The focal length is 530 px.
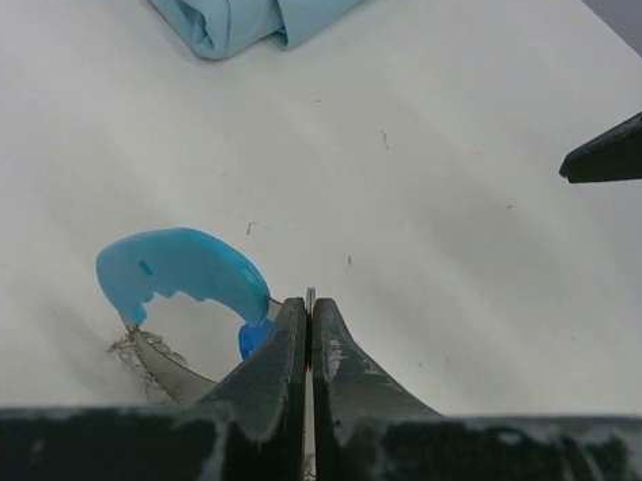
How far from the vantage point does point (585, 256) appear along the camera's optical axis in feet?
1.378

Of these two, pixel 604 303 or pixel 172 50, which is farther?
pixel 604 303

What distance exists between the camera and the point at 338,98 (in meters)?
0.407

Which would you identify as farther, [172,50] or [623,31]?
[623,31]

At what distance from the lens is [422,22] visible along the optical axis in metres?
0.482

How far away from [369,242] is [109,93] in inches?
7.76

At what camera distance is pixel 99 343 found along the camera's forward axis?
0.277 meters

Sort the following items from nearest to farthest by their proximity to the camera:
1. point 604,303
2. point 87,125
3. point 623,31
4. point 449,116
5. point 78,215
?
1. point 78,215
2. point 87,125
3. point 604,303
4. point 449,116
5. point 623,31

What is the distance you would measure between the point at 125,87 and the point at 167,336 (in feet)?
0.565

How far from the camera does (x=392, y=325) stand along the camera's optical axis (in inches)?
13.29

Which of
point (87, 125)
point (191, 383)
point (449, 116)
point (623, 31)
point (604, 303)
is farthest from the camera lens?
point (623, 31)

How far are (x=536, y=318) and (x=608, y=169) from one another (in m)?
0.218

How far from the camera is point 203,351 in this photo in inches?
11.51

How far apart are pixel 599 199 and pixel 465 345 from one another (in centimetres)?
20.8

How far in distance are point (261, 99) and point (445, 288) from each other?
0.612 feet

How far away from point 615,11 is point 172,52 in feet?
1.741

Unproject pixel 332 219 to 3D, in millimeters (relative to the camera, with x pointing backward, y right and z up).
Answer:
(-358, 8, 14)

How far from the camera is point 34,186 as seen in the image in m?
0.302

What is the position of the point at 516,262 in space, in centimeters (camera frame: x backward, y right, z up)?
(-39.3, 14.5, -1.7)

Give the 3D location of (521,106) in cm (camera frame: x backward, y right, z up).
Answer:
(-47.6, 18.0, 12.0)

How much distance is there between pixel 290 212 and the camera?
1.146 ft

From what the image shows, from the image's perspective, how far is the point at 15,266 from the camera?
11.02 inches

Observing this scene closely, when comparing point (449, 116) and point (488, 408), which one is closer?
point (488, 408)
